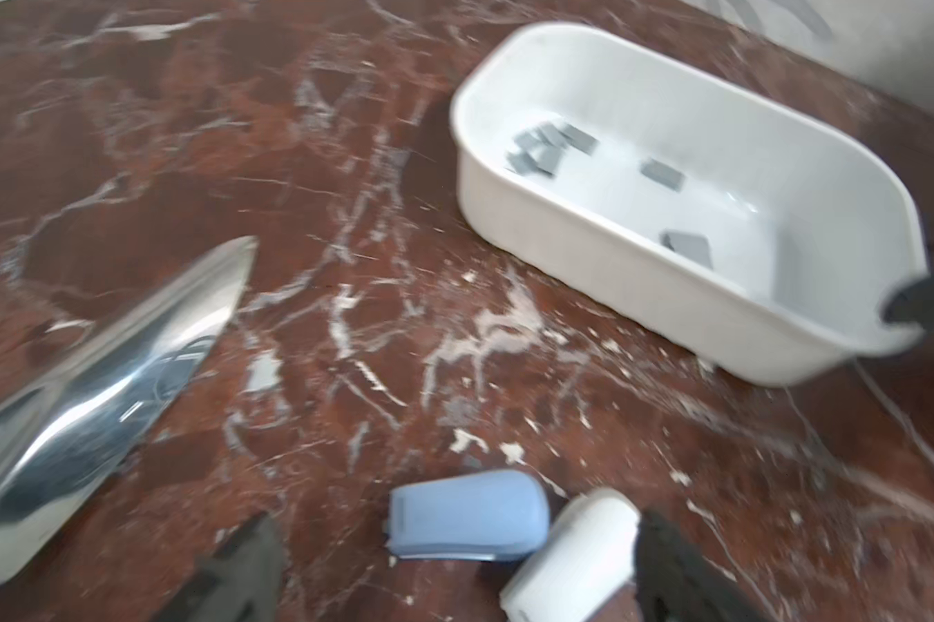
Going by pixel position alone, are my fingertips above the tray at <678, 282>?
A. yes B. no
B

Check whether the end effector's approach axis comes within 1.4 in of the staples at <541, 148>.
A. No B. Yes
A

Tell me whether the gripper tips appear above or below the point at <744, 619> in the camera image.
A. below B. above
B

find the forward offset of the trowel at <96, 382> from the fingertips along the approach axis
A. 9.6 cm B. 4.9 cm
A

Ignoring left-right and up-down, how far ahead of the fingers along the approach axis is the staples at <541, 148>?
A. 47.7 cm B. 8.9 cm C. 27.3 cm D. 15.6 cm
C

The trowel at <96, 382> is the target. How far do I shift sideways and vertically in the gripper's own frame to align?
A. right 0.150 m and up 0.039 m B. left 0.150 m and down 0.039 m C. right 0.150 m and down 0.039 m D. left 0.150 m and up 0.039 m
B

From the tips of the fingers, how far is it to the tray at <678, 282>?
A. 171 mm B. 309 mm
A

